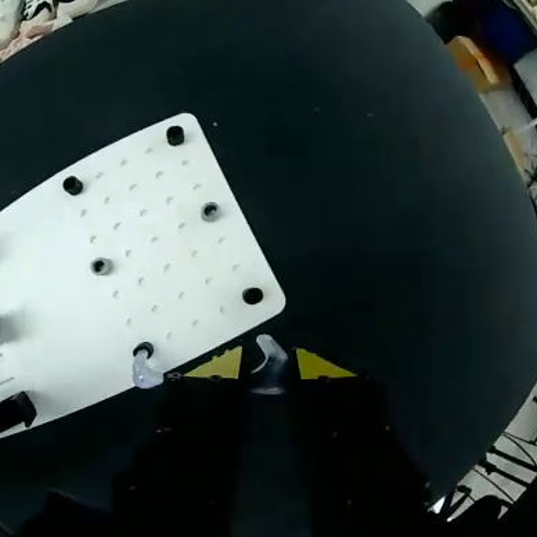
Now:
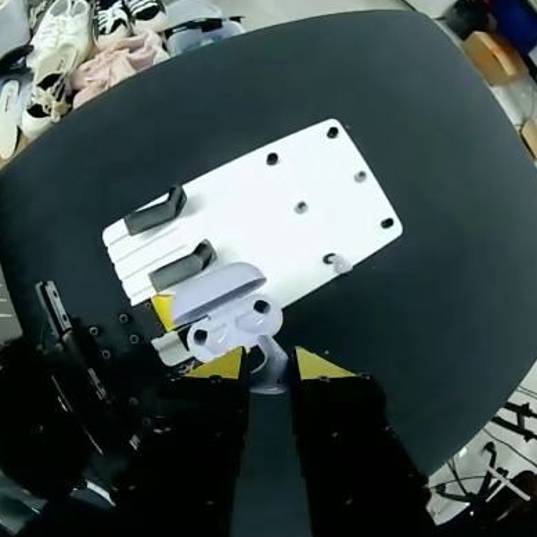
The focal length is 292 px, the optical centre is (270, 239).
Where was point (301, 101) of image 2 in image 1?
[146, 89]
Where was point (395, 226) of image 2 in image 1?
[268, 299]
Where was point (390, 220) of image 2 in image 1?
[259, 291]
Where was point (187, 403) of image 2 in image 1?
on the gripper
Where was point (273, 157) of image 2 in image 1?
[73, 182]
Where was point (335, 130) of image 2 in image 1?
[178, 132]
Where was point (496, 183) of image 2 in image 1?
[470, 217]
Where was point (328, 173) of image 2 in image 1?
[153, 208]
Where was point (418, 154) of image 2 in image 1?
[338, 170]
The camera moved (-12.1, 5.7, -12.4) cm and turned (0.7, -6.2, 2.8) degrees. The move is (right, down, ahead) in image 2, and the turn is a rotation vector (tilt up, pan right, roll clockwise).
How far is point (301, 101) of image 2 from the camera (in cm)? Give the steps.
In image 1: (146, 89)
Lens distortion: too large to triangulate
Depth by eye ~ 33.4 cm
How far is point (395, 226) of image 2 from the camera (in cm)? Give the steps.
In image 1: (268, 299)
Lens distortion: too large to triangulate
Depth by eye ~ 31.3 cm
